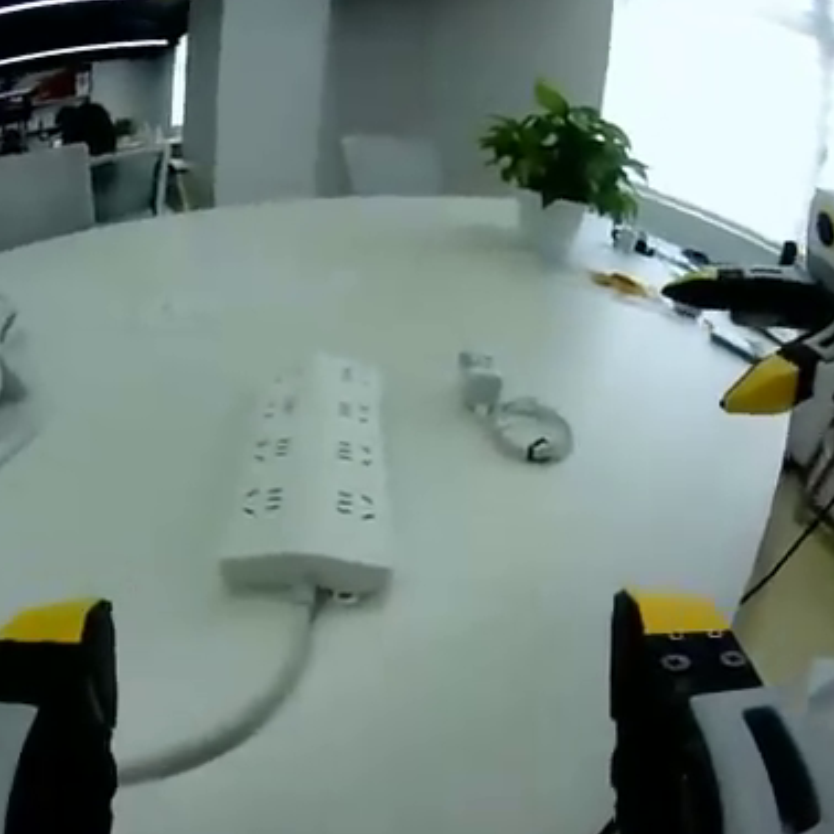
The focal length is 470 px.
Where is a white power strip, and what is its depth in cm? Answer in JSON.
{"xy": [312, 479], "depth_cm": 26.7}
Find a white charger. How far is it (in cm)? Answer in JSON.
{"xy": [479, 376], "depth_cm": 37.6}
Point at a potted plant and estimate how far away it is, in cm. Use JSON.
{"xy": [565, 162], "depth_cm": 75.2}
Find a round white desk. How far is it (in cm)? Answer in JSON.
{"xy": [552, 585], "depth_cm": 24.1}
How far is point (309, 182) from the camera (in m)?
2.636
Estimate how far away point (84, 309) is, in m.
0.523
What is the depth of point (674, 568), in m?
0.244
